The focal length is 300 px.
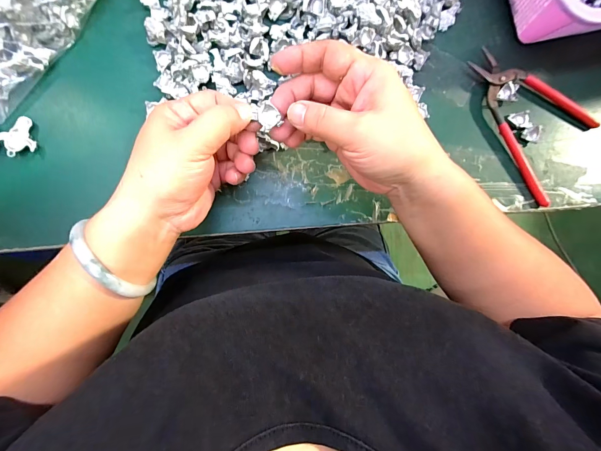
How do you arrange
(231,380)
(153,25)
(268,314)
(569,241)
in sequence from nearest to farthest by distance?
(231,380) < (268,314) < (153,25) < (569,241)

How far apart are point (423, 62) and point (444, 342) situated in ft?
0.898

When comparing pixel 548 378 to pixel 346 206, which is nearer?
pixel 548 378

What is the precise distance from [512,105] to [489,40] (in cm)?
7.3

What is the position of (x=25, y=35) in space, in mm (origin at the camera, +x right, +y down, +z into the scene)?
(-234, -161, 261)

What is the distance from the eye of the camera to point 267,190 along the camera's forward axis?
291 millimetres

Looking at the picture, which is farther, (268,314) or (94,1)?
(94,1)

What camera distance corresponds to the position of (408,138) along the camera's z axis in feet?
0.641

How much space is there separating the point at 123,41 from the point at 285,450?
35.1cm

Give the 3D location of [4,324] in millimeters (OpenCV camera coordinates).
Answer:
(-194, 65, 190)

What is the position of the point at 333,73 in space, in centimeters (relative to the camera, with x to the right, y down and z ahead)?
(2.2, -10.2, 21.1)

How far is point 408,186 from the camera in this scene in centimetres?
21.6

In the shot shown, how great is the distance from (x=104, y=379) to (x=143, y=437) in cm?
3.8

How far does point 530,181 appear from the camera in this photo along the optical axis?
31.9 centimetres

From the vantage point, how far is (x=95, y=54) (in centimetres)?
28.2

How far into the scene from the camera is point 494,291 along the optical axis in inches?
9.74

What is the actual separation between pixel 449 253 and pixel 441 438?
142mm

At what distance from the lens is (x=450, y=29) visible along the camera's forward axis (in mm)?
330

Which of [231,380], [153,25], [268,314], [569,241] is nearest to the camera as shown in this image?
[231,380]

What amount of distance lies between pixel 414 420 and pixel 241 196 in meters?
0.219

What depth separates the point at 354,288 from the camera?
0.221 metres

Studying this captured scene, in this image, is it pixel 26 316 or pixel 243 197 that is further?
pixel 243 197

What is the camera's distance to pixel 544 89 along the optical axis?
32.7 centimetres
